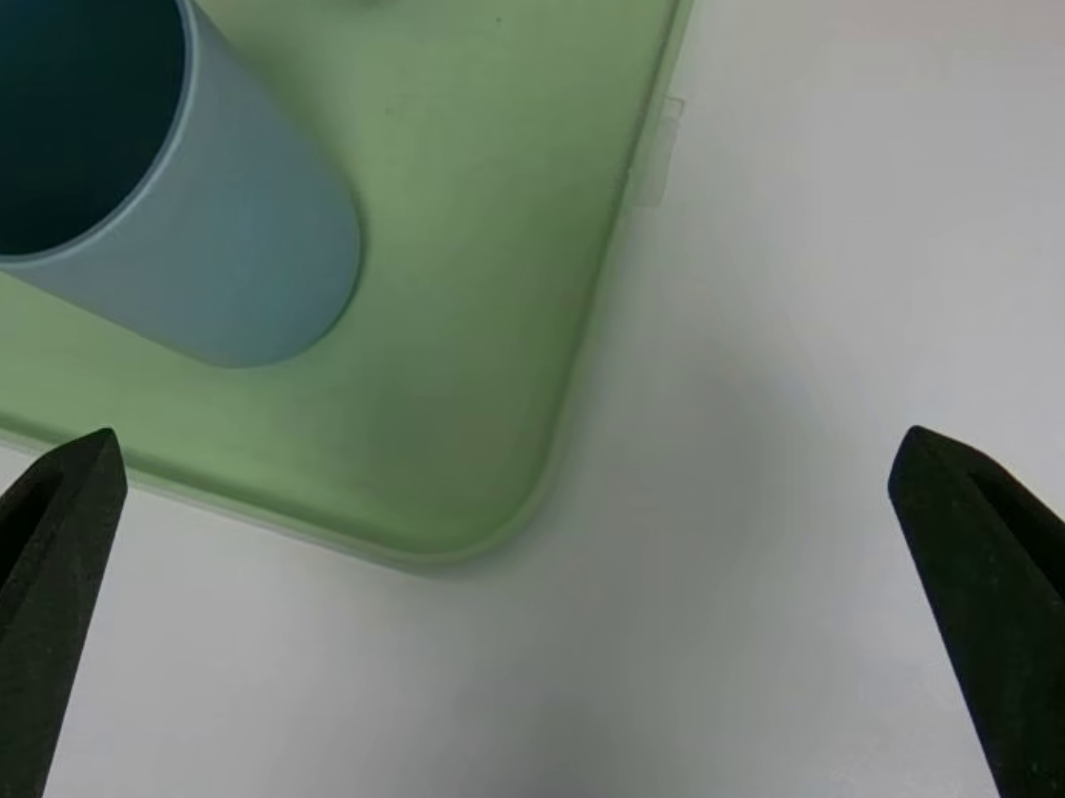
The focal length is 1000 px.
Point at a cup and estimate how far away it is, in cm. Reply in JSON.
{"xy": [187, 217], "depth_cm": 20.2}
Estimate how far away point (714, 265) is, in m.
0.260
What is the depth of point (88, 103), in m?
0.244
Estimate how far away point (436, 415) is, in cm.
27.7
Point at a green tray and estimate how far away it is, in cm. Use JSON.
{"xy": [467, 83], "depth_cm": 28.6}
